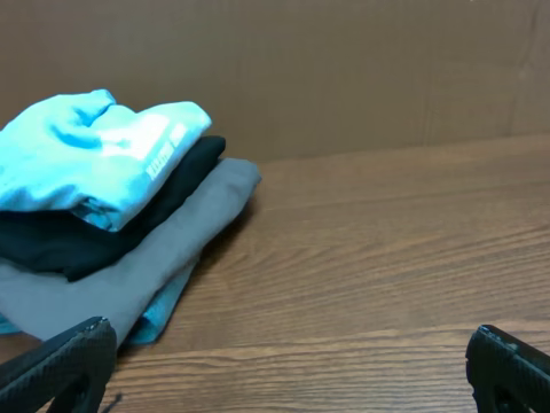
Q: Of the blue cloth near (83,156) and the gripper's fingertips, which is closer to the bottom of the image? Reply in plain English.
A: The gripper's fingertips are nearer the bottom of the image than the blue cloth near (83,156).
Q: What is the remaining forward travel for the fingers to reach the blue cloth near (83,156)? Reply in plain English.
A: 23.9 centimetres in the pointing direction.
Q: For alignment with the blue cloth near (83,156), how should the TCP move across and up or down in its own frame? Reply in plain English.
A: Move 18.5 centimetres to the left and 3.0 centimetres down.
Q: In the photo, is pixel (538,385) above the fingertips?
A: No.
